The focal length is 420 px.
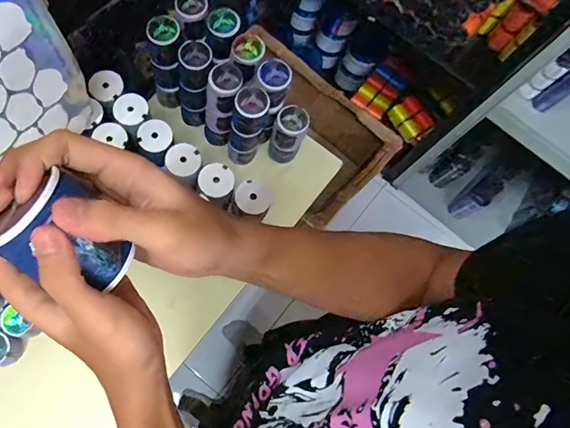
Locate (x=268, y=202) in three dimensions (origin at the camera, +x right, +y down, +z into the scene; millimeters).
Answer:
(-32, -15, 662)

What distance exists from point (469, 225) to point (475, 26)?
2.480ft

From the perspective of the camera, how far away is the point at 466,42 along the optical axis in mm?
1257

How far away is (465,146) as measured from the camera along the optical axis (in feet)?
5.20

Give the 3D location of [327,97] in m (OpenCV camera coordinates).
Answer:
(0.107, -0.337, 1.331)

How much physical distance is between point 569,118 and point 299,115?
34.72 inches

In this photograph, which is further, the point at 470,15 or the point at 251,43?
the point at 470,15

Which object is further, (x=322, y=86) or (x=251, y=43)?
(x=322, y=86)

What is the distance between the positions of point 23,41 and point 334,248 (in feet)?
1.33

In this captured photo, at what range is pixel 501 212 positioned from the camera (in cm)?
165.3

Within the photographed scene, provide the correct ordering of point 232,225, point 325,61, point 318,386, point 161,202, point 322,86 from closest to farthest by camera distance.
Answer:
point 161,202, point 232,225, point 318,386, point 322,86, point 325,61

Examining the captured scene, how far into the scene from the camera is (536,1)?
3.728ft

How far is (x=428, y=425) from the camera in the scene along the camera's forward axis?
24.6cm

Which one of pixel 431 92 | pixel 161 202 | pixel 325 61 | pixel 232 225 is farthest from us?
pixel 325 61

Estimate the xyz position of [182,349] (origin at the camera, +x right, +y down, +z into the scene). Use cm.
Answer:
(-35.6, 46.6, 137.8)

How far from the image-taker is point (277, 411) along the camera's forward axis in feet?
1.28

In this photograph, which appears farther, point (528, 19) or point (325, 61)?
point (325, 61)

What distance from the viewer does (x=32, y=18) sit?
435 mm

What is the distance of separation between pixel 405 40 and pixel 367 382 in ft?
4.02

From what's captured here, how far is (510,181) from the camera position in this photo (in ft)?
5.21

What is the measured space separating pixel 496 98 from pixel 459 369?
1.16 metres

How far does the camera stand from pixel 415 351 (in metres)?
0.30

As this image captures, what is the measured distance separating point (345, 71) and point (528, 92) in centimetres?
66.6
